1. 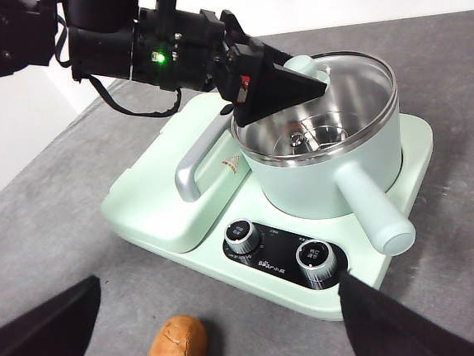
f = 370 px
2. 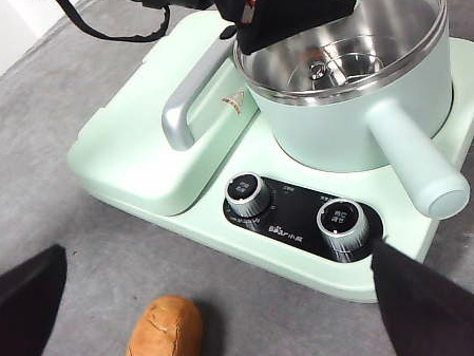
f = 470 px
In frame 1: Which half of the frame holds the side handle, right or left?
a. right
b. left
a
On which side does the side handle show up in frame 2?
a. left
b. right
b
